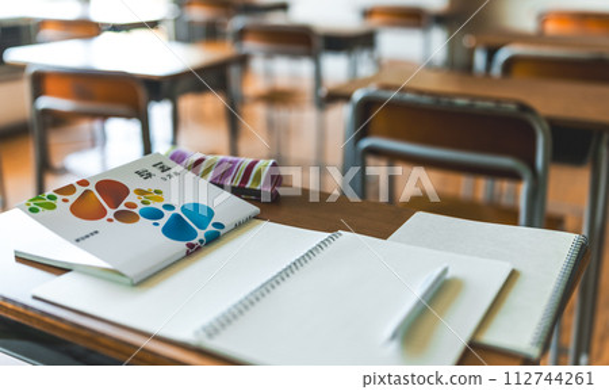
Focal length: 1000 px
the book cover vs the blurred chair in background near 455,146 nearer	the book cover
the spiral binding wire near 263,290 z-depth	33.1 inches
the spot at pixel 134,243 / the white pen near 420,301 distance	10.6 inches
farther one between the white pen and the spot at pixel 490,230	the spot at pixel 490,230
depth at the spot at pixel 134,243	35.7 inches
